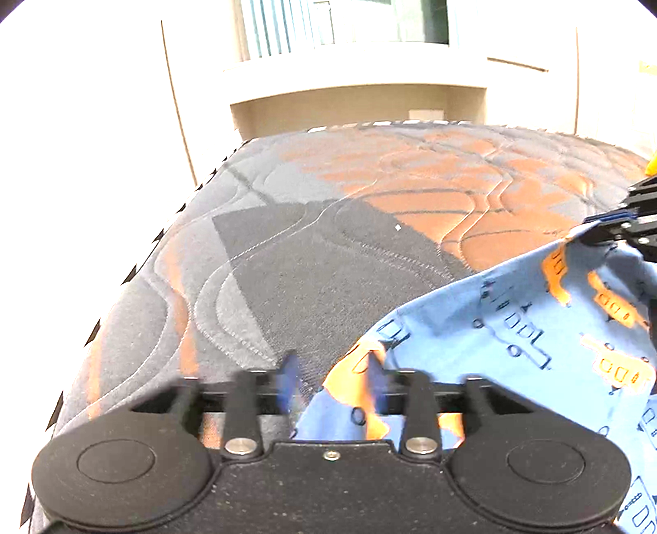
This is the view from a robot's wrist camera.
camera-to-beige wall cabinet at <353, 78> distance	124 centimetres
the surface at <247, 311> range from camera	28 centimetres
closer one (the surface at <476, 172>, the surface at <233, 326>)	the surface at <233, 326>
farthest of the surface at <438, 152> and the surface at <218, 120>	the surface at <218, 120>
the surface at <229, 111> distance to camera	127 centimetres
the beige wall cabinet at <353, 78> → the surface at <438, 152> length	92 centimetres
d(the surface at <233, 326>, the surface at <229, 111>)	141 centimetres
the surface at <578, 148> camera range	77 centimetres
